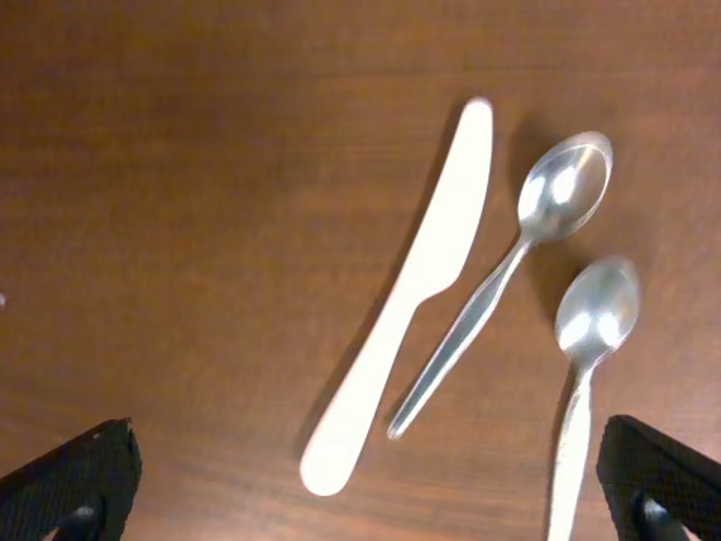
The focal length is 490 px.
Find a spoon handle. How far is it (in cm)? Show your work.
Location: (476, 313)
Opposite edges: (393, 437), (526, 237)
Size in pixels = √((526 − 393)² + (437 − 237)²) = 240 px
Real size ≈ 10.2 cm
Depth = focal length × real size ÷ size in pixels = 490 × 10.2 ÷ 240 = 20.8 cm
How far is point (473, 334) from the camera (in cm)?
20.4
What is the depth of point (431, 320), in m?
0.207
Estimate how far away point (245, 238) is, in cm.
22.2
